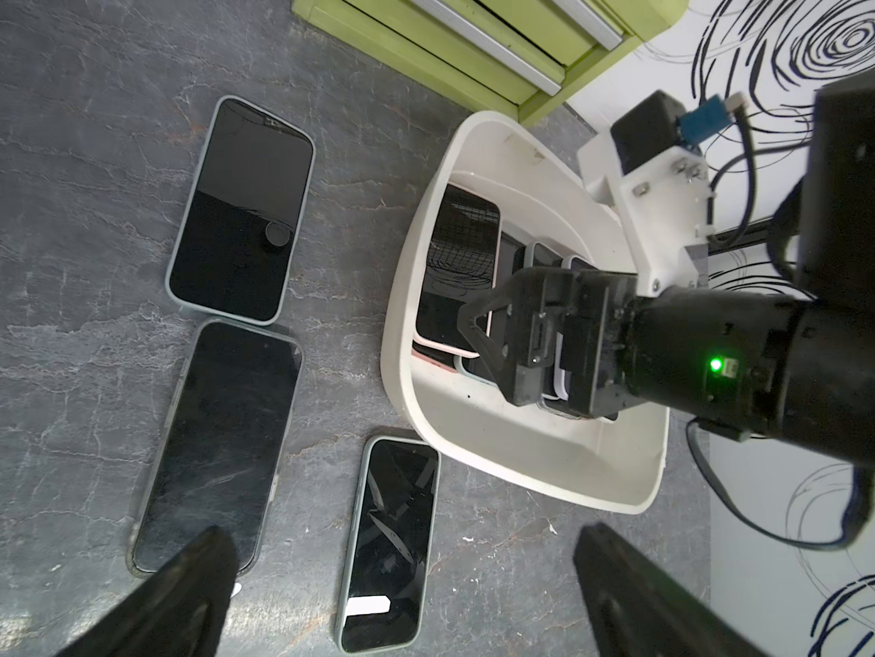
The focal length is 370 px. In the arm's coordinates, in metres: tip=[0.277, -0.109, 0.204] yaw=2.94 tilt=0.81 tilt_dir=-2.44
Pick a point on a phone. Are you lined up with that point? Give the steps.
Phone: pixel (238, 234)
Spot straight below the gripper: (255, 444)
Error right in the image ≈ -0.017 m
Error up in the image ≈ 0.138 m
Image right, in the arm's axes = (cos(yaw), sin(yaw)) = (cos(2.94), sin(2.94)) = (-0.980, 0.200)
Image up, in the arm's axes = (-sin(yaw), cos(yaw)) = (-0.200, -0.980)
Move = error right × image right + error up × image up = -0.017 × (-0.980, 0.200) + 0.138 × (-0.200, -0.980) = (-0.011, -0.139) m
Goal = tip + move = (0.277, -0.109) + (-0.011, -0.139) = (0.266, -0.248) m
Distance to move = √((-0.011)² + (-0.139)²) = 0.139 m
Lined up (within 0.02 m)? 0.139 ≥ 0.02, so no
